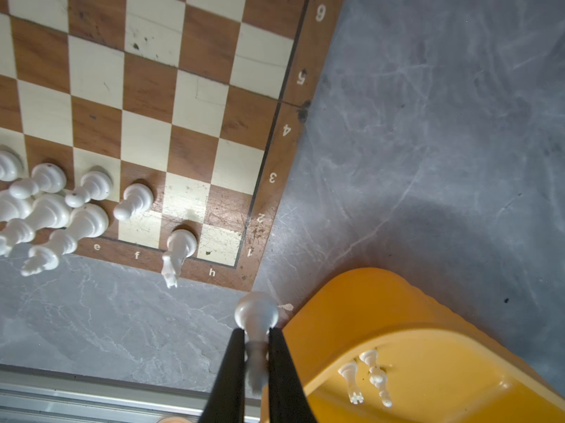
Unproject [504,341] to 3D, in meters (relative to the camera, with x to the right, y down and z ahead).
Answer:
(0.194, 0.107, 0.238)

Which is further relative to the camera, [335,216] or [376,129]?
[335,216]

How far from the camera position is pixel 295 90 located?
0.391 ft

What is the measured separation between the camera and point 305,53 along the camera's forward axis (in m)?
0.11

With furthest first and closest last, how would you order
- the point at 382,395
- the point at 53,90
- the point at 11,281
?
the point at 382,395
the point at 11,281
the point at 53,90

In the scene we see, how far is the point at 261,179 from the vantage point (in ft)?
0.45

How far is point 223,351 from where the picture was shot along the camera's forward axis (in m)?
0.22

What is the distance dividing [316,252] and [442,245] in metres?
0.09

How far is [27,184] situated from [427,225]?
0.24 metres

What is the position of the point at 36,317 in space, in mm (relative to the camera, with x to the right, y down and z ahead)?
(-209, 85, 181)

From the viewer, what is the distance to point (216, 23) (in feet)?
0.34

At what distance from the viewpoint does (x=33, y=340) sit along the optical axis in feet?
0.63

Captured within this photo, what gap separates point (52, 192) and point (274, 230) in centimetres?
13.5

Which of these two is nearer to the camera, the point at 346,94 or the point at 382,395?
the point at 346,94

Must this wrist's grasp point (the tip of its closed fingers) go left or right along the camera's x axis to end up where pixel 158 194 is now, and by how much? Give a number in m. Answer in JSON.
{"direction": "left", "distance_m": 0.062}

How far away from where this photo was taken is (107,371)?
21.5 centimetres

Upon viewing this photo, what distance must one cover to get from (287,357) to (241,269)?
90 millimetres

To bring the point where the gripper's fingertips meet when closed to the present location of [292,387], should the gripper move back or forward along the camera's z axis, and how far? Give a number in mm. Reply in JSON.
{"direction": "back", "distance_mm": 29}

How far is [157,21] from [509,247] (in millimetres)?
262

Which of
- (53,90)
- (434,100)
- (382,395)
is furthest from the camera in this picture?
(382,395)

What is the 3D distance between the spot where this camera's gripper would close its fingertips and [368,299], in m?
0.08

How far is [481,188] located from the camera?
172 mm

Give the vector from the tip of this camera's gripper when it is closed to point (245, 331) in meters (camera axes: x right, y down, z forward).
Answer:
(-0.003, -0.003, 0.000)

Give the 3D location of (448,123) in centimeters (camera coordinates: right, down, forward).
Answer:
(9.7, -4.9, 15.2)

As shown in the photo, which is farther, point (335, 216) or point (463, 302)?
point (463, 302)

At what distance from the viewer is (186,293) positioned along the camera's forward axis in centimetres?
18.5

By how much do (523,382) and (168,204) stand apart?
0.22m
